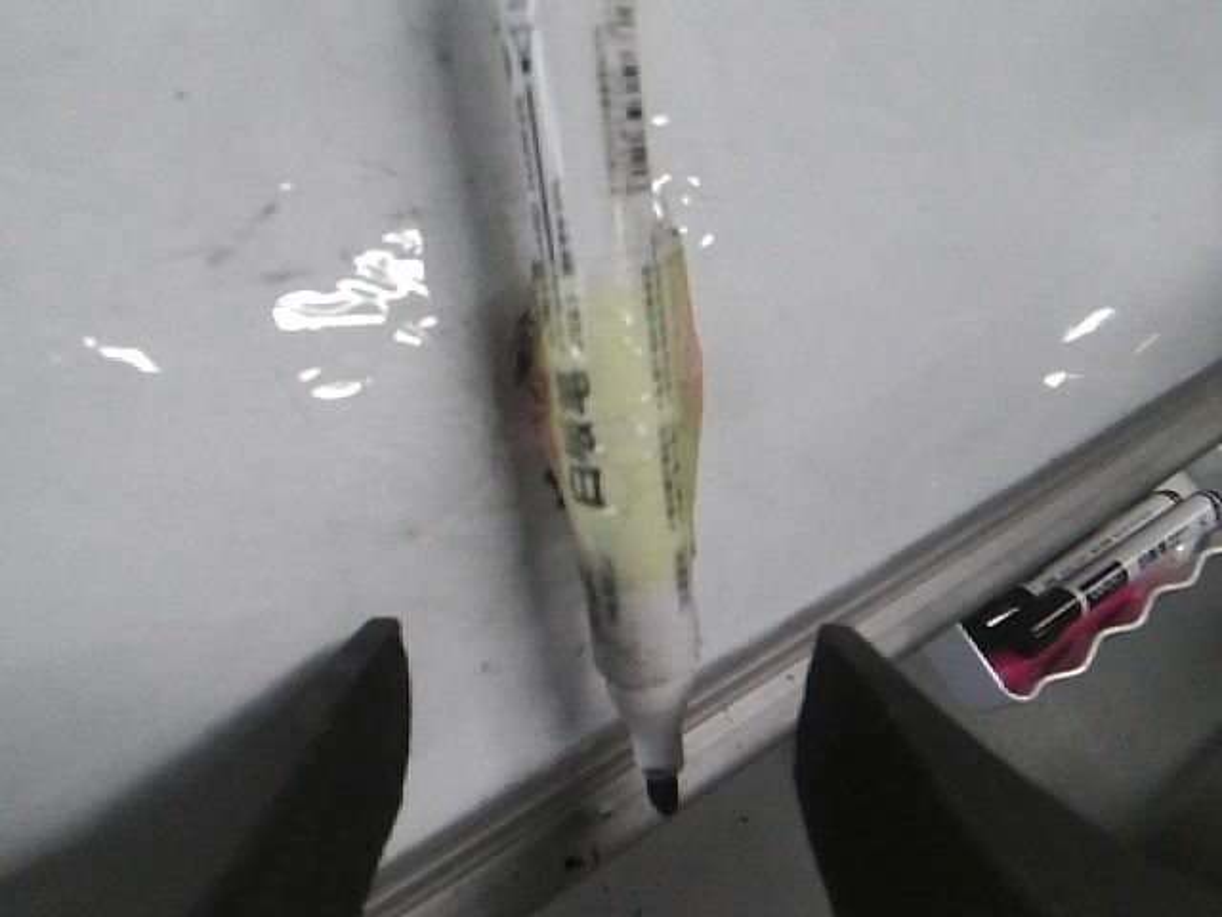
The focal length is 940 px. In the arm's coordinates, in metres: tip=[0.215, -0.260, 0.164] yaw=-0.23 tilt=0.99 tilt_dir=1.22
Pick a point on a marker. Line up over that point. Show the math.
Marker: pixel (623, 478)
Spot straight below the gripper: (555, 769)
Gap right in the image ≈ 0.000 m
Gap up in the image ≈ 0.024 m
Image right, in the arm's axes = (cos(yaw), sin(yaw)) = (cos(-0.23), sin(-0.23)) = (0.974, -0.228)
Image up, in the arm's axes = (-sin(yaw), cos(yaw)) = (0.228, 0.974)
Move = gap right · image right + gap up · image up = 0.000 · (0.974, -0.228) + 0.024 · (0.228, 0.974) = (0.005, 0.023) m
Goal = tip + move = (0.215, -0.260) + (0.005, 0.023) = (0.220, -0.237) m
Length of the move = √(0.005² + 0.023²) = 0.024 m
Lined up before the move (within 0.02 m)? 0.024 ≥ 0.02, so no
